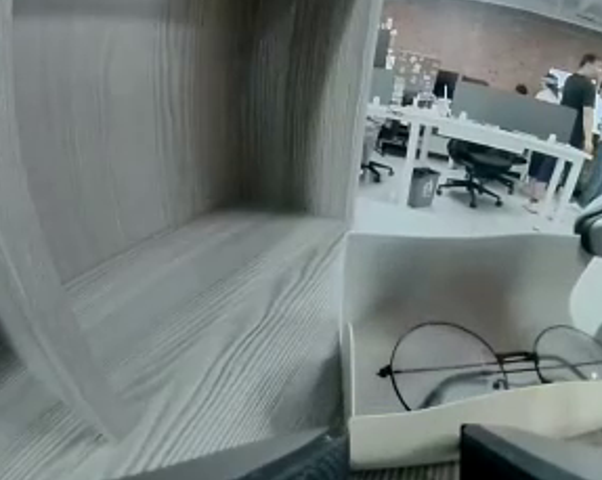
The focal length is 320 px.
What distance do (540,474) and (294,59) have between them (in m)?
0.322

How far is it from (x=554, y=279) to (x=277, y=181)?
26.7 cm

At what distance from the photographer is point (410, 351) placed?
14.6cm

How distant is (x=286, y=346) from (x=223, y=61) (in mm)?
258

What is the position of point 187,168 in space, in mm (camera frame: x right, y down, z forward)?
(-102, -63, 289)

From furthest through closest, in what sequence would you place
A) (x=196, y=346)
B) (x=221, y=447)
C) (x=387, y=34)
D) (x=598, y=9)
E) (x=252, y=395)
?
(x=598, y=9)
(x=387, y=34)
(x=196, y=346)
(x=252, y=395)
(x=221, y=447)

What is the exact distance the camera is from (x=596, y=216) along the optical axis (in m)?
0.132

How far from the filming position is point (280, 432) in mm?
114

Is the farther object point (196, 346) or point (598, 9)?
point (598, 9)

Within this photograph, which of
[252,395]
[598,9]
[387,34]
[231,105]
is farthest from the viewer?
[598,9]

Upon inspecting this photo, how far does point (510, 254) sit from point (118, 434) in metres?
0.201

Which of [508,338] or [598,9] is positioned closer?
[508,338]

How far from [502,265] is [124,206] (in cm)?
26.2

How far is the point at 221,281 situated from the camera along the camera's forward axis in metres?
0.210

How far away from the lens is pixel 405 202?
2.353 metres

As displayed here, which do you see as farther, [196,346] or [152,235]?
[152,235]

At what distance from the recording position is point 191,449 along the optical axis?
10.8cm

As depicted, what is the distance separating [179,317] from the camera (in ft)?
0.585

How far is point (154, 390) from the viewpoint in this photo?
0.438ft

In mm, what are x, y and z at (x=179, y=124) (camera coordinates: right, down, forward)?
(-104, -96, 268)

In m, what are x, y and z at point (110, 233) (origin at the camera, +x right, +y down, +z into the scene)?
(-0.143, -0.006, 0.235)

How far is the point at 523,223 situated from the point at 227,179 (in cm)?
278.5

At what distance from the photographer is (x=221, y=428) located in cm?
11.7
